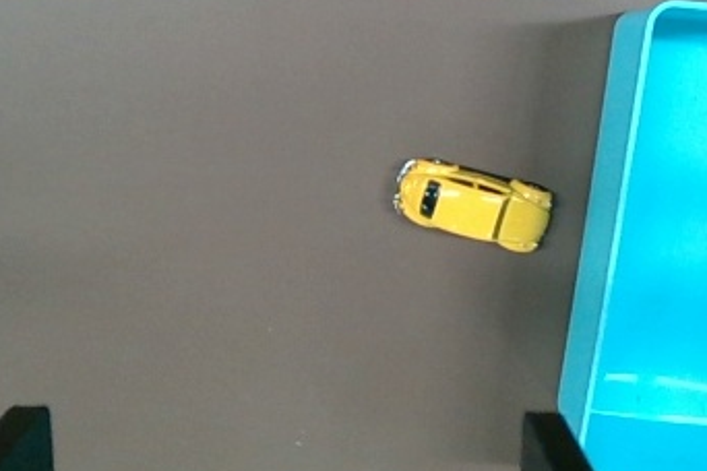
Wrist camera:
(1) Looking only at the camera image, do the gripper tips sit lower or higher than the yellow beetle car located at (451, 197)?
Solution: Lower
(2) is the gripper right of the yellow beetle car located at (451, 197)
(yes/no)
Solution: No
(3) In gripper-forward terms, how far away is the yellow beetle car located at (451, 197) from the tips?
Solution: About 15 inches
